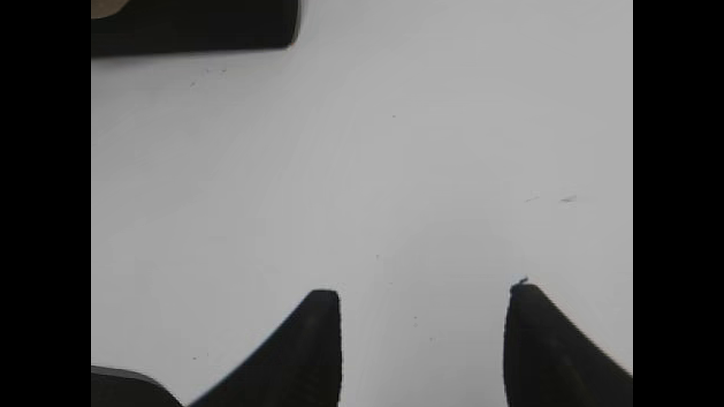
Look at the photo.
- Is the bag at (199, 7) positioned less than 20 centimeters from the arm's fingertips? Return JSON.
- {"answer": false}
